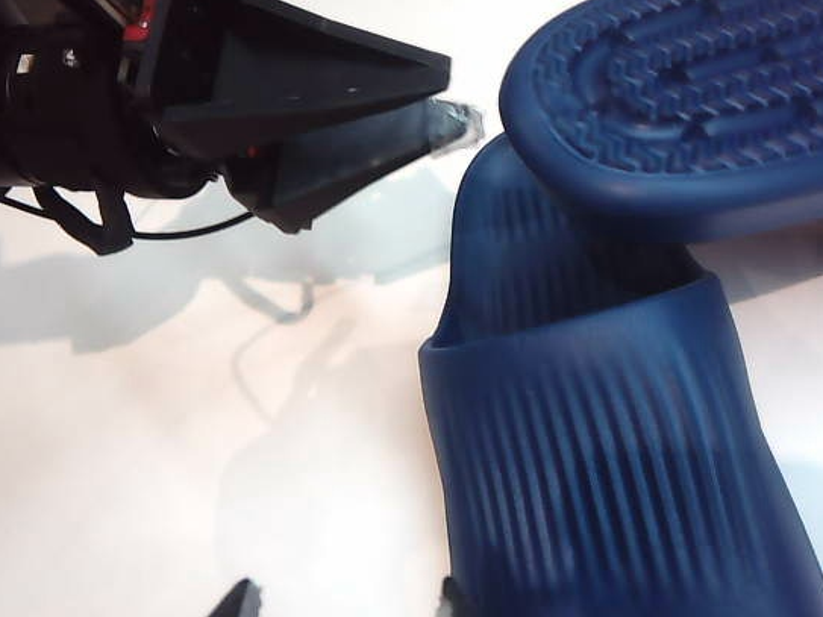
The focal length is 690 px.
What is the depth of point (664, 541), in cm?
17.9
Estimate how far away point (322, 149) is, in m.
0.242
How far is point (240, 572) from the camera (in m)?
0.299
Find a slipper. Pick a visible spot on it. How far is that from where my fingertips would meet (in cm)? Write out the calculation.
Where the fingertips would meet: pixel (348, 593), depth ≈ 9.6 cm
Slipper: pixel (632, 551), depth ≈ 18.2 cm
Ahead = object depth − fingertip depth = 18.2 − 9.6 = 8.6 cm
Right of the fingertips ≈ 6.7 cm
Down from the fingertips ≈ 2.2 cm
Total distance = √(ahead² + right² + down²) = √(8.6² + 6.7² + 2.2²) = 11.1 cm
